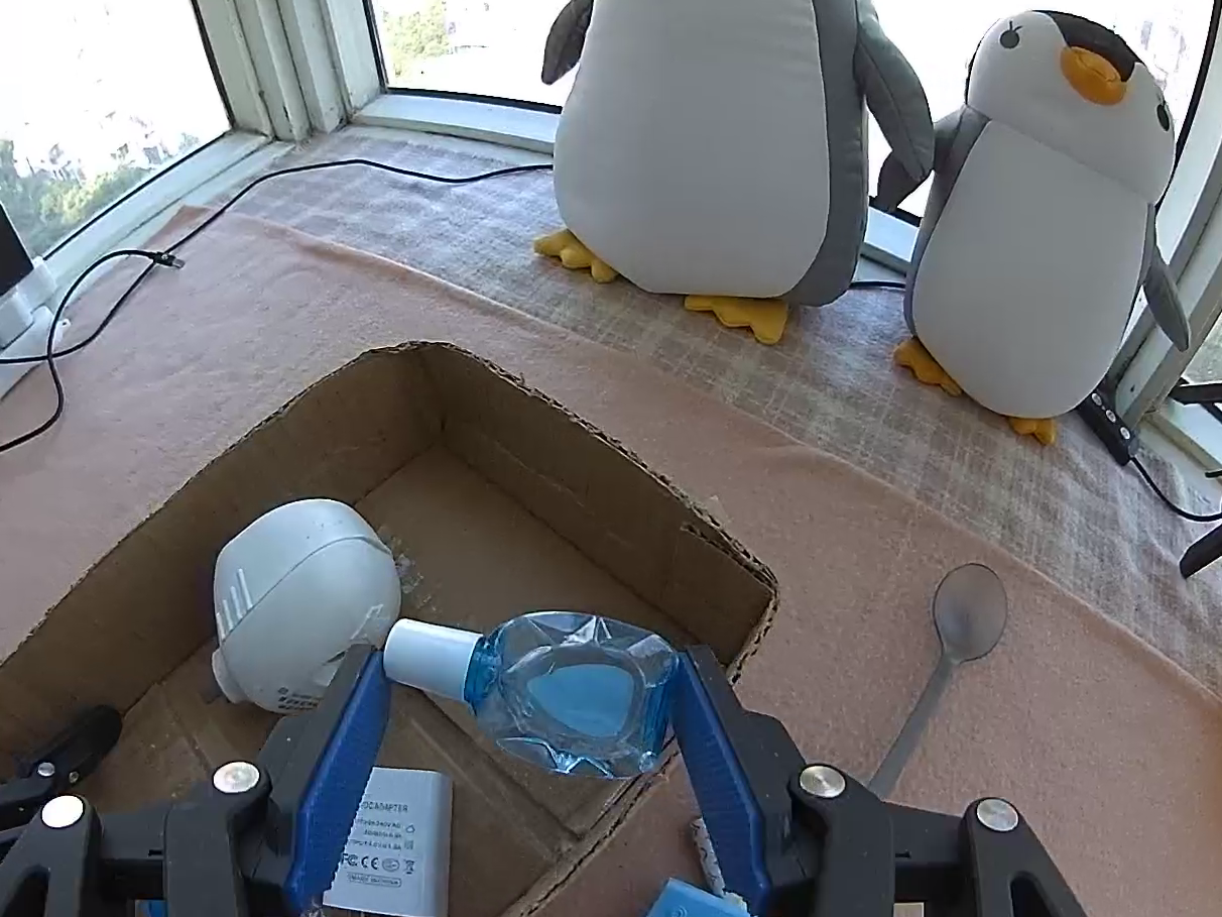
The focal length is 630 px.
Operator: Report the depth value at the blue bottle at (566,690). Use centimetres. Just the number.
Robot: 10.5
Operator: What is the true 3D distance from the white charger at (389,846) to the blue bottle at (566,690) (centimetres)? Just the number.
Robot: 9.7
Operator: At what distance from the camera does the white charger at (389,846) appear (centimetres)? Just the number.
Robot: 15.7
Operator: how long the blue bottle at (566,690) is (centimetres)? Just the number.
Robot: 5.2
